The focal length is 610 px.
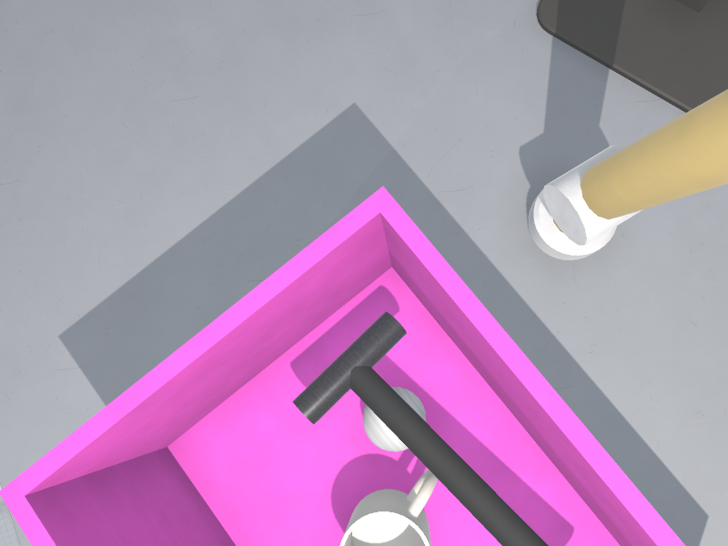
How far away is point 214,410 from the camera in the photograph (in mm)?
583

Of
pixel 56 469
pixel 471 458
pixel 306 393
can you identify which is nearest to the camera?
pixel 56 469

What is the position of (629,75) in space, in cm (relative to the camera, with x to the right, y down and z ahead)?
(25.9, -19.3, 59.3)

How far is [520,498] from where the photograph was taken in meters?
0.549

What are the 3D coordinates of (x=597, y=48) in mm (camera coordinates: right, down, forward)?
(230, -221, 598)

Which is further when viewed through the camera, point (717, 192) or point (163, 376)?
point (717, 192)

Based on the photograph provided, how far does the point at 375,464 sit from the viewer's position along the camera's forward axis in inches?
22.19

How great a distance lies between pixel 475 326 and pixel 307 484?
0.949ft

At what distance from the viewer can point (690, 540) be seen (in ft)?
1.758

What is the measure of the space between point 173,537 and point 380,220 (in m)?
0.304

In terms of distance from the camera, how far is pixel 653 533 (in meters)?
0.337

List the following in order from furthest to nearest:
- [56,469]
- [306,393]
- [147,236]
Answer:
[147,236]
[306,393]
[56,469]

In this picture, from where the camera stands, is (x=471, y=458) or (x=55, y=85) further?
(x=55, y=85)

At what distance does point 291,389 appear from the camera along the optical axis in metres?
0.580

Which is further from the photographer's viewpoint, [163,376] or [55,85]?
[55,85]

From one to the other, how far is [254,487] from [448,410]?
0.641ft

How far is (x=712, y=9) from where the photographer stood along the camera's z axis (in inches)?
23.41

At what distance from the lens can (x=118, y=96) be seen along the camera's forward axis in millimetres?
642

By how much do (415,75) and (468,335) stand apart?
31.4 cm

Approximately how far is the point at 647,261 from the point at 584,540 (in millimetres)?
261

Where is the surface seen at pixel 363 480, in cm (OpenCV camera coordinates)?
(0.0, 19.2, 56.2)

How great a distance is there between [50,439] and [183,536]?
196 mm

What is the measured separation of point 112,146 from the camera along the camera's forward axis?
63.4cm
